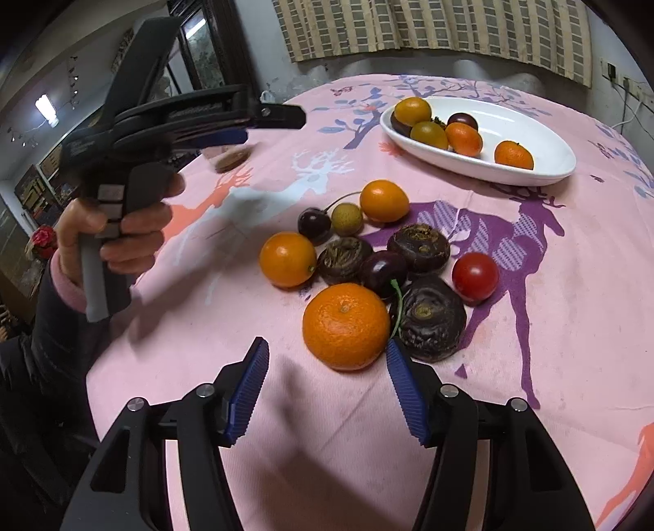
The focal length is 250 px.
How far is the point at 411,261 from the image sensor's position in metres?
0.147

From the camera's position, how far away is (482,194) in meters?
0.190

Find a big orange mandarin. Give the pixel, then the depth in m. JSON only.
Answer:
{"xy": [346, 325], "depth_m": 0.113}

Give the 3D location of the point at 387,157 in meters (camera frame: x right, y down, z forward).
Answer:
(0.066, -0.135, 0.254)

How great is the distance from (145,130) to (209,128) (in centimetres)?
3.5

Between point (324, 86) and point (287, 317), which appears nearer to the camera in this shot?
point (287, 317)

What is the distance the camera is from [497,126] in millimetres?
256

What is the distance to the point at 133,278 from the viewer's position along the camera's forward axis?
144 millimetres

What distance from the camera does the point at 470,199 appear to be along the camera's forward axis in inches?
7.42

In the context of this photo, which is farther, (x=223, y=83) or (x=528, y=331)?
(x=223, y=83)

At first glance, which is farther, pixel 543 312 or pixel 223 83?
pixel 223 83

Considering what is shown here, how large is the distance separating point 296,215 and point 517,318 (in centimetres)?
20.0

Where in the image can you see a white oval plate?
(536, 134)

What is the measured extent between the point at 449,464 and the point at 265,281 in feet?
0.556

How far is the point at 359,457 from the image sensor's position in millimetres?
100

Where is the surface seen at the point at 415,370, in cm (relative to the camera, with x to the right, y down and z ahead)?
(3.2, 3.4, 8.6)

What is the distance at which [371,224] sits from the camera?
20.1cm

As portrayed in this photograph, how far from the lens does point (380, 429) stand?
107 mm

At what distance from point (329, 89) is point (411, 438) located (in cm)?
72.4

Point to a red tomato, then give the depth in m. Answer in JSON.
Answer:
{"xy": [474, 275], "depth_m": 0.126}
